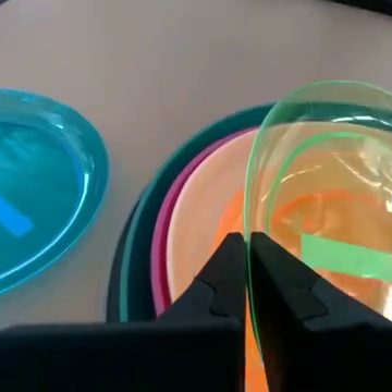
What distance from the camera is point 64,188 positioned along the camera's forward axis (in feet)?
0.707

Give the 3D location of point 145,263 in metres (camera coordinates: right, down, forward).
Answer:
(-0.021, 0.028, 0.148)

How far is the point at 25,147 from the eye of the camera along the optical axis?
232 millimetres

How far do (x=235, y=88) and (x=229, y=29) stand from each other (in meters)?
0.109

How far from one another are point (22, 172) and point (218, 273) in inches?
7.23

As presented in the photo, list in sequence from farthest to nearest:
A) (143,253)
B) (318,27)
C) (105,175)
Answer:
1. (318,27)
2. (105,175)
3. (143,253)

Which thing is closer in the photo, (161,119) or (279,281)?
(279,281)

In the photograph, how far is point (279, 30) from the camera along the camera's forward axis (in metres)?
0.379

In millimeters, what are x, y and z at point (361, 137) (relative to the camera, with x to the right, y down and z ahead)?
(80, -28, 165)

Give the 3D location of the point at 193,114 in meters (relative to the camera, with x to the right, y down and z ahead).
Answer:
(-0.002, -0.063, 0.273)

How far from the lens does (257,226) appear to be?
0.141 metres

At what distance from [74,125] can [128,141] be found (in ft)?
0.120

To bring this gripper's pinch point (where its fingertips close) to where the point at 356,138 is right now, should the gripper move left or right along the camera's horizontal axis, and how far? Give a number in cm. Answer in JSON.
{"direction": "right", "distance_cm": 6.1}

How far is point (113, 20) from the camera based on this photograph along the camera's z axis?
0.358m

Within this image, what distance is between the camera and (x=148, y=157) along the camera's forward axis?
24.0cm

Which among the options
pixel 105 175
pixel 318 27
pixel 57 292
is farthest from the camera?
pixel 318 27

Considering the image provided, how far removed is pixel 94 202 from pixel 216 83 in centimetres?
16.0

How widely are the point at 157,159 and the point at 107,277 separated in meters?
0.089

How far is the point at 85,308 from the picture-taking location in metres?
0.172

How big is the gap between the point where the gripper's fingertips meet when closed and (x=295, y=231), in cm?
4.9

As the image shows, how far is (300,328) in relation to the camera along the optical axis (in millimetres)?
58

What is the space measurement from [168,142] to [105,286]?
4.46 inches

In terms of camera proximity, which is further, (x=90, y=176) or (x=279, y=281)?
(x=90, y=176)

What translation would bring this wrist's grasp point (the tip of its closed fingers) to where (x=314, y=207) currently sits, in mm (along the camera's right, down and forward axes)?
(37, -14, 47)

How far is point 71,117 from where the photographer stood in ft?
0.791

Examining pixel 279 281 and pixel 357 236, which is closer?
pixel 279 281

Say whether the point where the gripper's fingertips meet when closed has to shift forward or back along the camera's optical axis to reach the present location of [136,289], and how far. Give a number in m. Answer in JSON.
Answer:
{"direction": "forward", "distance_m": 0.033}
